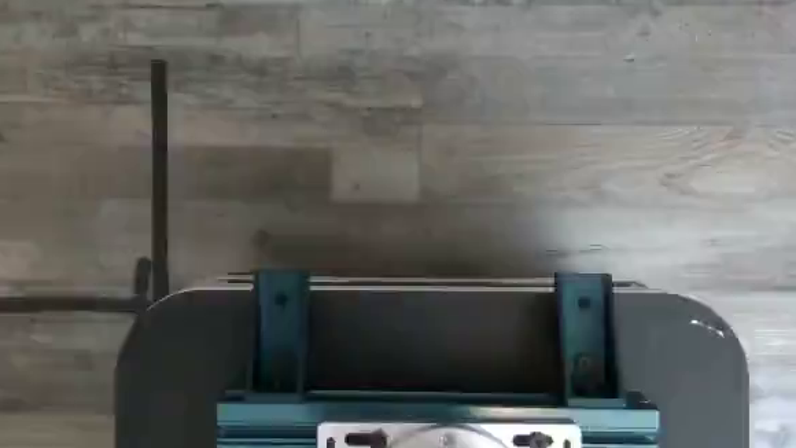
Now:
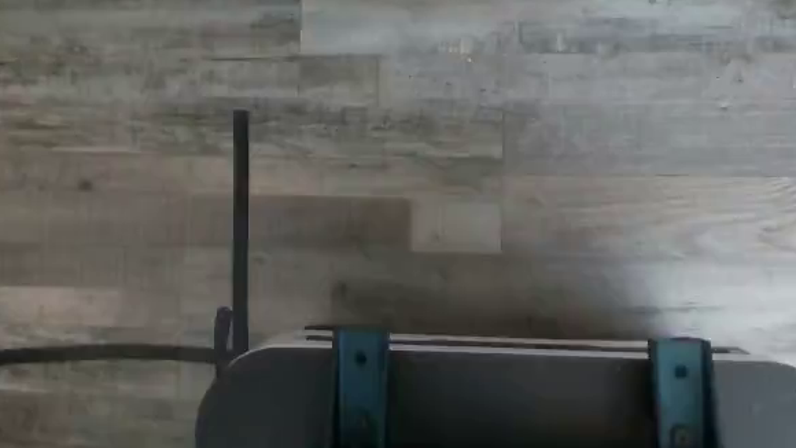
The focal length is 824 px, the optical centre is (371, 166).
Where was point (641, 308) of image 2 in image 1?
[552, 251]
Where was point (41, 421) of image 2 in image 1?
out of view
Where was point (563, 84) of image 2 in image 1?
[480, 36]
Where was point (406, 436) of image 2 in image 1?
[326, 372]
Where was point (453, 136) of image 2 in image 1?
[373, 87]
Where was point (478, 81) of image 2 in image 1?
[397, 32]
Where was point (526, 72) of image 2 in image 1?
[444, 23]
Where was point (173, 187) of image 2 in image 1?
[89, 137]
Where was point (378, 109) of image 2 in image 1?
[298, 59]
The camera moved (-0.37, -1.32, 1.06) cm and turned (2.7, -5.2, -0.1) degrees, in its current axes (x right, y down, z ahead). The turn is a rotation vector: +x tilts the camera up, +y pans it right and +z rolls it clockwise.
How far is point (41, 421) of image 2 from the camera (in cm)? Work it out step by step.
In image 1: out of view, so can't triangulate
Estimated depth ~ 101.6 cm
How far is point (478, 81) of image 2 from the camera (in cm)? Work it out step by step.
In image 1: (397, 32)
Lens distortion: small
With the camera's turn undone = (397, 32) rotated by (-2.7, 5.2, 0.1) degrees = (472, 71)
Disparity in y = 71 - 81 = -10 px
Pixels from centre = 71 - 166 = -95 px
Depth = (focal length * move down - pixels from centre * move ahead) / disparity = (824 * (-1.32) - (-95) * 1.06) / (-10) = (-1087.68 - (-100.7)) / (-10) = -986.98 / (-10) = 98.7 cm
